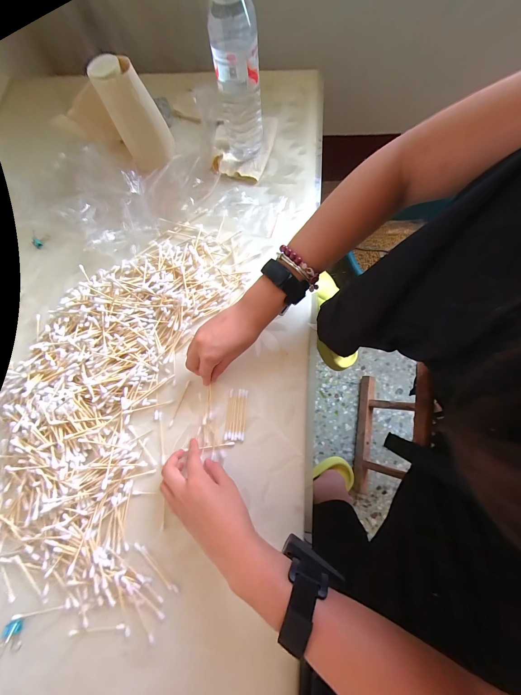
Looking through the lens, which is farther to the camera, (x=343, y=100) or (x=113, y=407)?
(x=343, y=100)

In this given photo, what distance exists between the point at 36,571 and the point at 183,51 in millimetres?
1046

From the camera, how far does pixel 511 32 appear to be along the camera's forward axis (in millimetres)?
419

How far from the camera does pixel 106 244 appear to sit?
41.9cm

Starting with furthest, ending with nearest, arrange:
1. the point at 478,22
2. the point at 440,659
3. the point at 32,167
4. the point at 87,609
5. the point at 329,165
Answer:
the point at 329,165 > the point at 32,167 > the point at 478,22 > the point at 87,609 > the point at 440,659

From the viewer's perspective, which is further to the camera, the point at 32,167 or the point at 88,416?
the point at 32,167

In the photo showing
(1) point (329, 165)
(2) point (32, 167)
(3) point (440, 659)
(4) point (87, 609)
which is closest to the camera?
(3) point (440, 659)

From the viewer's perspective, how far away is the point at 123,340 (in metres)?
0.380

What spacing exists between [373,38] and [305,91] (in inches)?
6.18

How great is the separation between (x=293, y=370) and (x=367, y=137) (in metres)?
0.741

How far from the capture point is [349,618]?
210 millimetres

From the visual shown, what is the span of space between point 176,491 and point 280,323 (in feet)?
0.832

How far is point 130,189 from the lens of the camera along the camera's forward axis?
0.446m

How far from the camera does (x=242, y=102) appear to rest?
37.7 cm

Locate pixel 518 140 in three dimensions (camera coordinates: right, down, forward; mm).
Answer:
(176, -141, 177)

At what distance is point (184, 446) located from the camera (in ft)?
1.159

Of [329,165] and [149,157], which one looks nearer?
[149,157]

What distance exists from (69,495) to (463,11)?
32.94 inches

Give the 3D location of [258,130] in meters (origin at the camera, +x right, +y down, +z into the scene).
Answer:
(-0.004, -0.362, 0.433)

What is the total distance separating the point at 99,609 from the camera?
1.025ft

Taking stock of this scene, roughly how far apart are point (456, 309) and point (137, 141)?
524 mm

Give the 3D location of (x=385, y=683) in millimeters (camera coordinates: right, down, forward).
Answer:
(89, 239, 185)

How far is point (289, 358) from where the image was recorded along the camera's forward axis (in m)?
0.385
